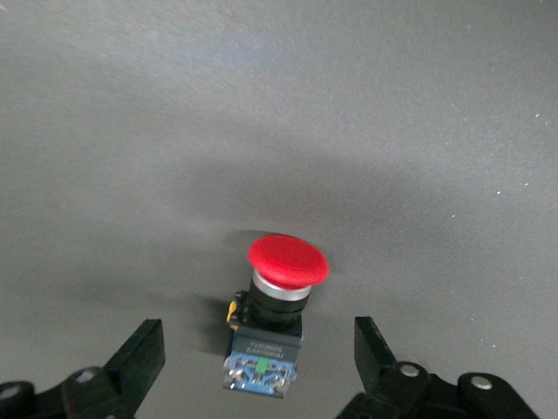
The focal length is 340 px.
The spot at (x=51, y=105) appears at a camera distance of 15.7 centimeters.
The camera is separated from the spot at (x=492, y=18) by 14.9 centimeters.
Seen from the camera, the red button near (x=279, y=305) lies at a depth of 16.0 centimeters.
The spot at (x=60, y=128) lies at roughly 16.1 centimeters from the camera.
